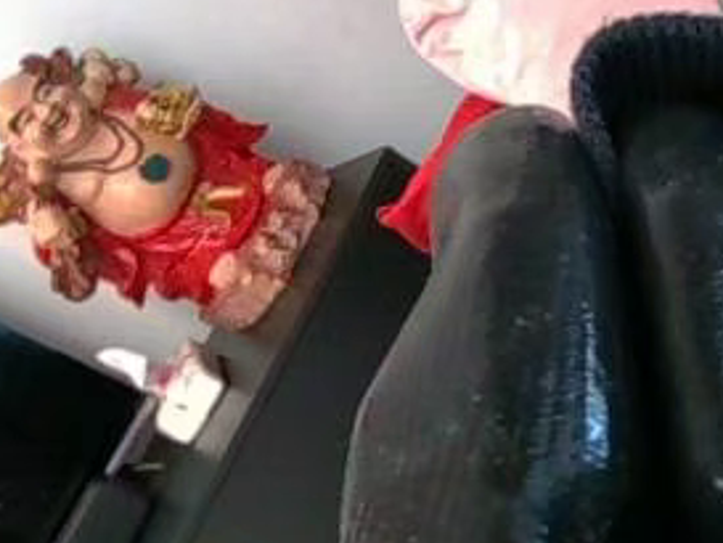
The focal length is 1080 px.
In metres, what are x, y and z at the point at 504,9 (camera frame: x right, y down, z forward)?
(0.084, -0.154, 0.620)

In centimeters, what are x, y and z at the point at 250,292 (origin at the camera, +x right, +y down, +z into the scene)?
(-14.7, 2.8, 153.6)

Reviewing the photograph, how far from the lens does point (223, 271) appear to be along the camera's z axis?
1.536 m

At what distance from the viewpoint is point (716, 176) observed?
0.070 meters

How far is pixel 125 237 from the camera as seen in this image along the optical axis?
5.079ft

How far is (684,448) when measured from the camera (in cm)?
6.0

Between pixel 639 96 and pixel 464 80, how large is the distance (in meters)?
0.597

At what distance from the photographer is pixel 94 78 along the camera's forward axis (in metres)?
1.585

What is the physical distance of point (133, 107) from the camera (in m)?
1.569

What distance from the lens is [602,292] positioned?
64 mm

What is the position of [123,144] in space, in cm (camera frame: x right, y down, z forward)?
(-31.7, -17.5, 153.4)

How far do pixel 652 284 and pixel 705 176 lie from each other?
0.010 m

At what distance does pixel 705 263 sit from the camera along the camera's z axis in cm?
6.3

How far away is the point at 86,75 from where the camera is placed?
1.587 m
